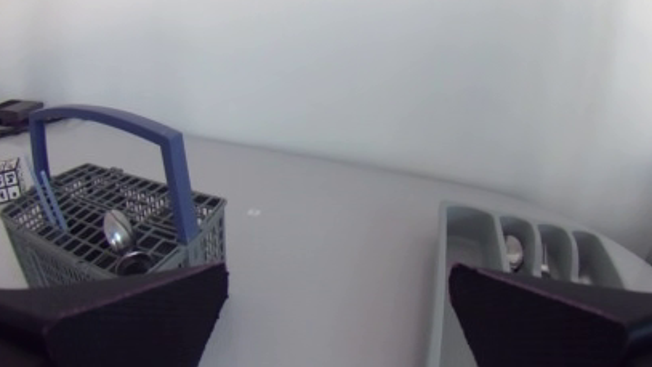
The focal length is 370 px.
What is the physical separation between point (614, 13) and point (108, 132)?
125.2 centimetres

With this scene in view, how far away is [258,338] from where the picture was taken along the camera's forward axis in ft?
1.12

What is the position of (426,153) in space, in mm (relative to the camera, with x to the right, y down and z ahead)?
(216, -65, 758)

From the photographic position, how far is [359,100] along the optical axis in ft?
2.45

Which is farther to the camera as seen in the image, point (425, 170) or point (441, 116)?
point (425, 170)

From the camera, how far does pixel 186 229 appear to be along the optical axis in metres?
0.27

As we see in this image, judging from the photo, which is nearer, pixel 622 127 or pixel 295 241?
pixel 295 241

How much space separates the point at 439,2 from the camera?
0.63 meters

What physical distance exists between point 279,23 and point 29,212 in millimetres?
605

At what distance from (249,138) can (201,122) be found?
0.440 ft

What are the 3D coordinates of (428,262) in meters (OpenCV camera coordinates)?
(0.143, 0.110, 0.489)

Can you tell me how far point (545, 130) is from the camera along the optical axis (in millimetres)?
675

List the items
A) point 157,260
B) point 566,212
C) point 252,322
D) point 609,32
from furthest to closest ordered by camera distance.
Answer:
1. point 566,212
2. point 609,32
3. point 252,322
4. point 157,260

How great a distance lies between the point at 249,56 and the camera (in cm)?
76.0

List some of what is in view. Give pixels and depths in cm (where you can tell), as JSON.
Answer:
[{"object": "tray", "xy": [441, 330]}, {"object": "basket", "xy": [85, 212], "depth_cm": 30.1}]

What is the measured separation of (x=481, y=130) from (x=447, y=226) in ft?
0.95

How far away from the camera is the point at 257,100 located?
0.80 metres

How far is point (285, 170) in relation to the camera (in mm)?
727
